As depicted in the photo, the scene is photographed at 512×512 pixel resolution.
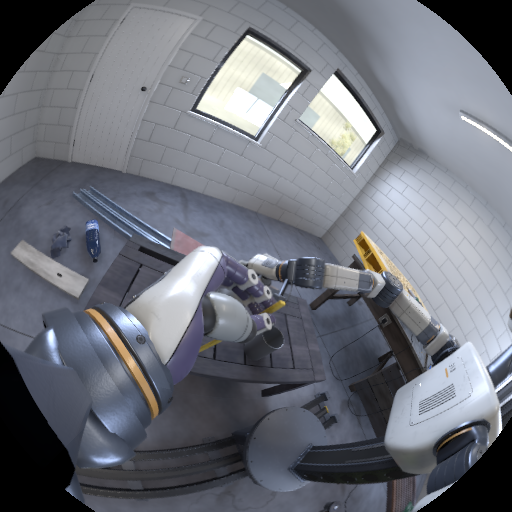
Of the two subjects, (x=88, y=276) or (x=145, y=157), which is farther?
(x=145, y=157)

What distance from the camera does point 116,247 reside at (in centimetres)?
100.6

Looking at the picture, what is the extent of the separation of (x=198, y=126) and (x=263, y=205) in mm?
1505

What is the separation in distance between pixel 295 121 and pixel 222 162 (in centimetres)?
109.2

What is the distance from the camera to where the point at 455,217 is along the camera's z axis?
1.508m

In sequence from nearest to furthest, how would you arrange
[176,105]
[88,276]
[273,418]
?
1. [273,418]
2. [88,276]
3. [176,105]

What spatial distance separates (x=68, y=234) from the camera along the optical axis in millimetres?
779

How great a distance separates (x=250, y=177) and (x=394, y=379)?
2.688 m

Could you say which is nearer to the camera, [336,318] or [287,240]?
[336,318]

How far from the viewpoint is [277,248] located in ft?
7.428

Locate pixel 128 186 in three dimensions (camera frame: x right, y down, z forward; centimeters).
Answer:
(-136.3, -74.3, 151.5)

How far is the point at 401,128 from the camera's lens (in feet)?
6.109

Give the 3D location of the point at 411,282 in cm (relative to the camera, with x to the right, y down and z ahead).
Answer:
(241.9, 41.2, 208.4)

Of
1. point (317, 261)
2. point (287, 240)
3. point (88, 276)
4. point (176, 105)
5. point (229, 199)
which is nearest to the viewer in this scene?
point (317, 261)

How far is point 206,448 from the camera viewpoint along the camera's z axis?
0.461 meters

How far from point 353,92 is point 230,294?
314.5cm

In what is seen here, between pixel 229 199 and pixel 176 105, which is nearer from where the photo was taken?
pixel 176 105

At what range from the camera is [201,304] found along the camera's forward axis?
9.1 centimetres

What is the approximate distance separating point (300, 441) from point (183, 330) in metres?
0.930

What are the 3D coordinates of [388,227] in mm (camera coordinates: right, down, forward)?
(2287, -492, 2538)

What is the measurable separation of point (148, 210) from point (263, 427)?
1.791 meters

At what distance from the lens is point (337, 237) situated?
341.0 cm

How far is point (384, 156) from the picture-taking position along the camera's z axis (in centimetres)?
254.8
